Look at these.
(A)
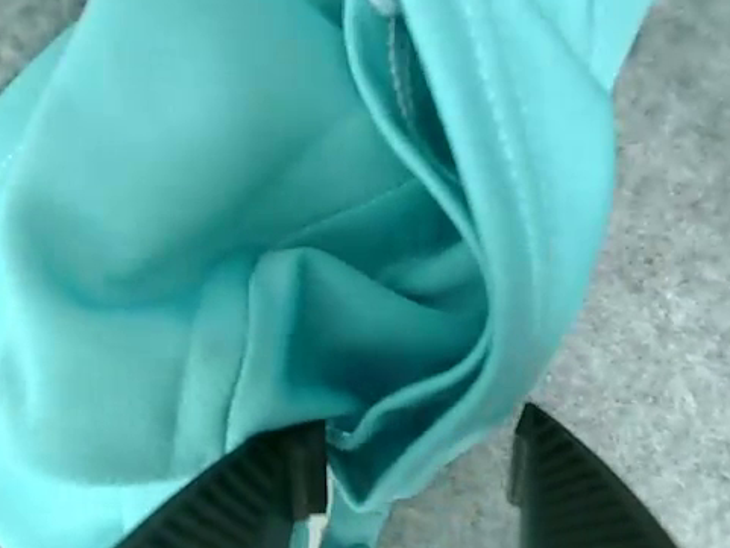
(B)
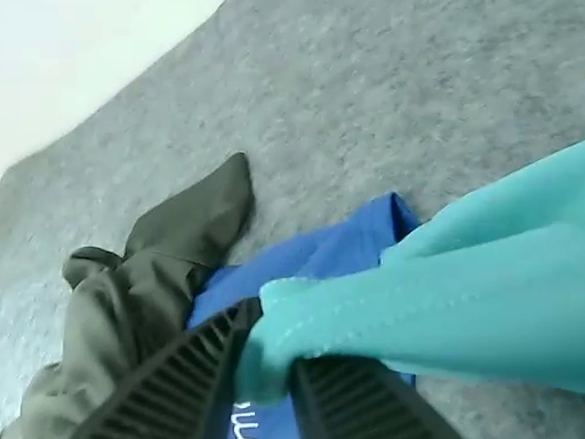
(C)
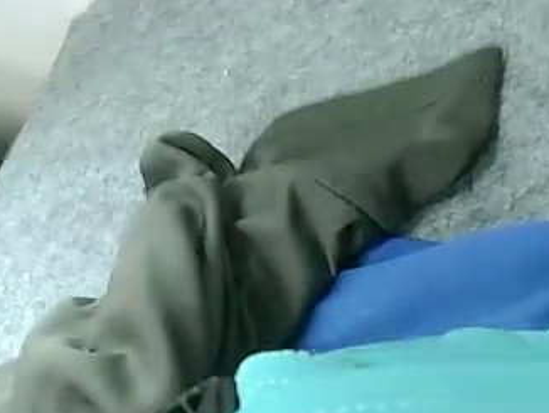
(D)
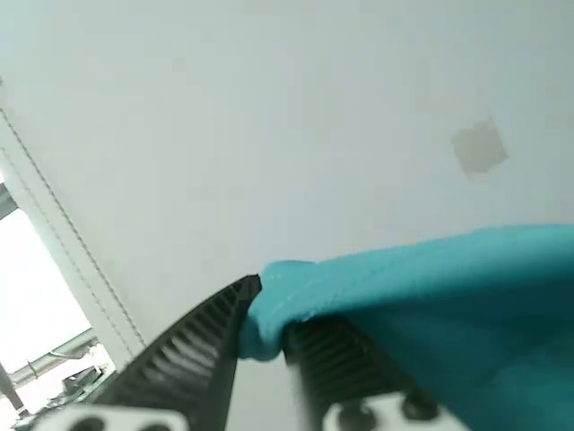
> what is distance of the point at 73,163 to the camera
Roughly 0.554m from the viewpoint.
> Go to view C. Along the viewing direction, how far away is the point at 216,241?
That's 0.252m.
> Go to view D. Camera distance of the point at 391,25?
It's roughly 0.547m from the lens.
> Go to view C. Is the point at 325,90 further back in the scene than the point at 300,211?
Yep
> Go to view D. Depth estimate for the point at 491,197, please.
It's about 0.554m away.
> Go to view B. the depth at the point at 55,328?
0.405m or so.
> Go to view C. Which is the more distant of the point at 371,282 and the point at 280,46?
I think the point at 280,46.
